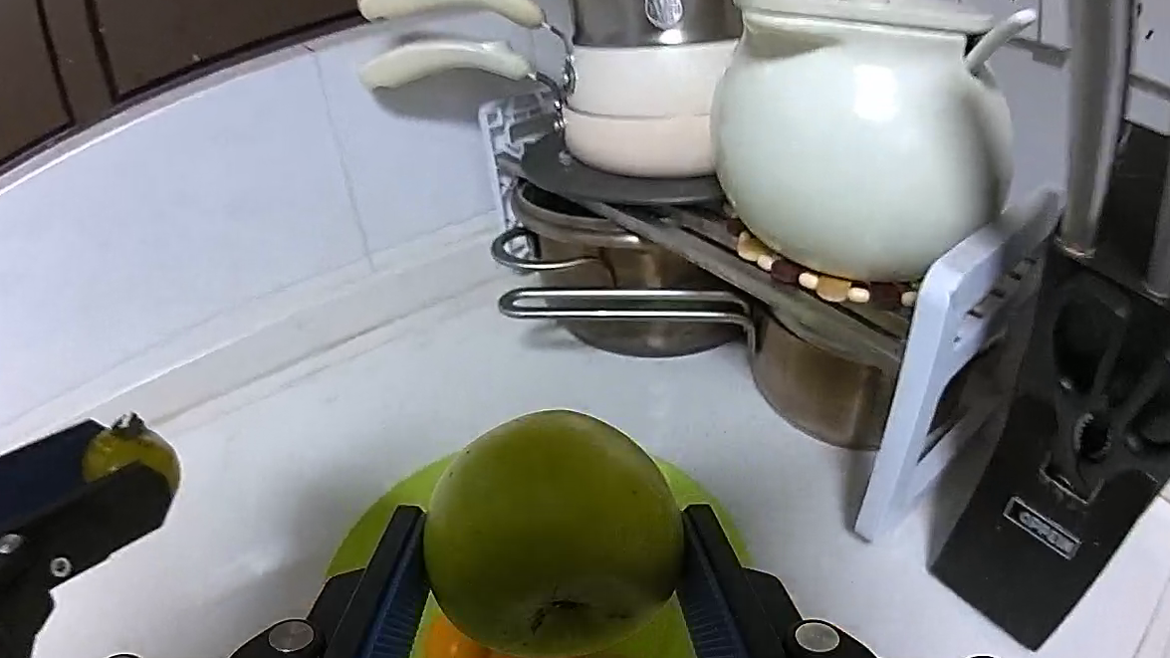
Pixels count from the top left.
When the large green round fruit at (551, 524) and the yellow round fruit at (124, 443) are slid together sideways, which edge of the yellow round fruit at (124, 443) makes contact, right or left?
(1) left
(2) right
Answer: (2)
Reading the objects left to right like words in a sentence, does the large green round fruit at (551, 524) come before or after the yellow round fruit at (124, 443)?
(1) after
(2) before
Answer: (1)
